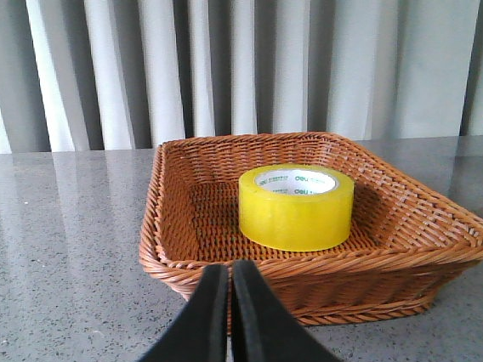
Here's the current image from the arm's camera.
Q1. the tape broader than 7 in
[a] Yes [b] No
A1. b

